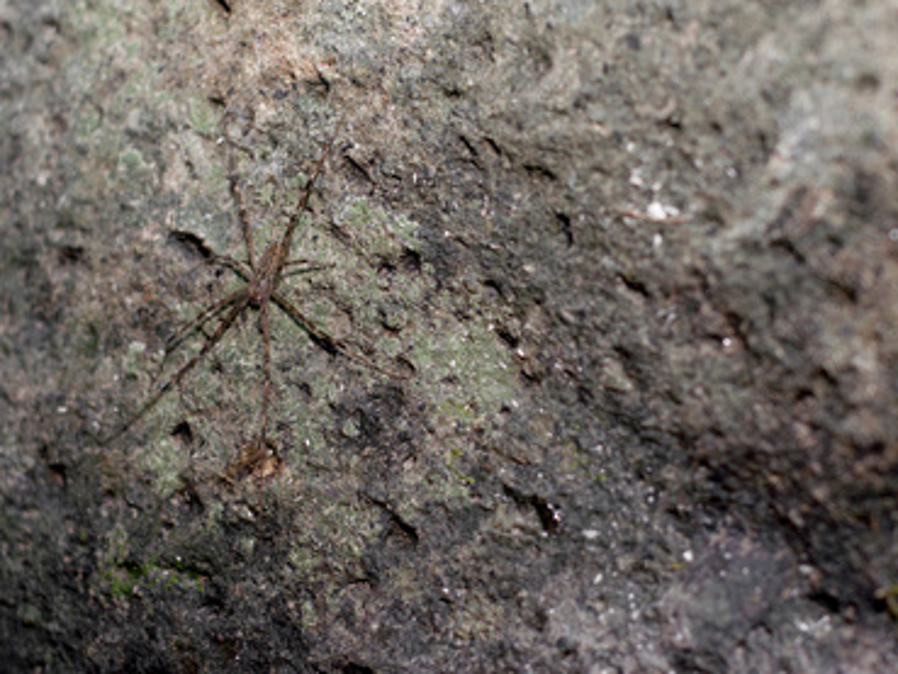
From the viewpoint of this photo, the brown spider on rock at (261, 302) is 16.2 cm away.
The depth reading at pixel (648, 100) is 14.5 cm.
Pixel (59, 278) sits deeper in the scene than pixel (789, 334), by 3.5 cm.
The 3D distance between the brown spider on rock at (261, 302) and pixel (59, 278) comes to 3.7 cm.
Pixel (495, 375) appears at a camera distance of 15.4 cm.
